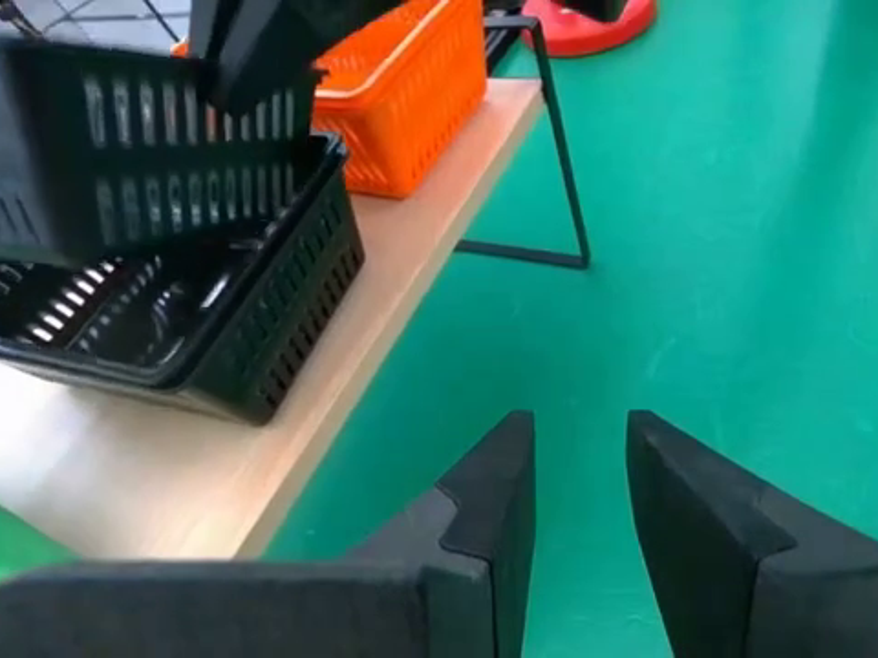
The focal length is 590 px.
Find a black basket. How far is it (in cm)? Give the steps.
Pixel: (96, 165)
Endpoints: (107, 254), (126, 52)
Size in pixels = √((126 − 107)² + (254 − 52)²) = 203 px
Real size ≈ 5.3 cm
Depth = focal length × real size / size in pixels = 590 × 5.3 / 203 = 15.4 cm
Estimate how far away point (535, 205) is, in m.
0.505
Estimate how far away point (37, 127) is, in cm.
13.8
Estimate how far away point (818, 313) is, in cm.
37.9
